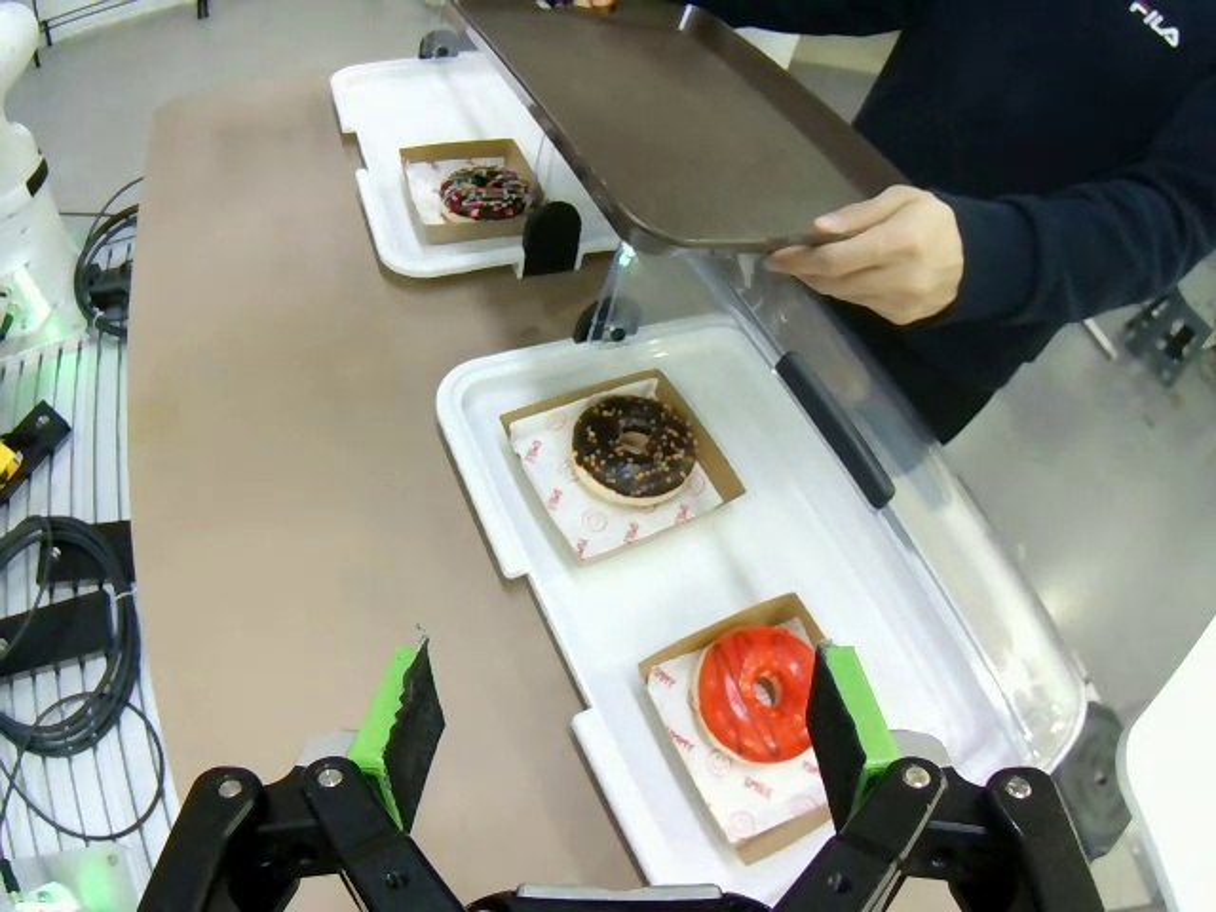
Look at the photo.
Euclidean the red-glazed donut at column 753, row 660–the chocolate donut at column 635, row 445 (metres) ... 0.18
the chocolate donut at column 635, row 445 measured width (metres) ... 0.09
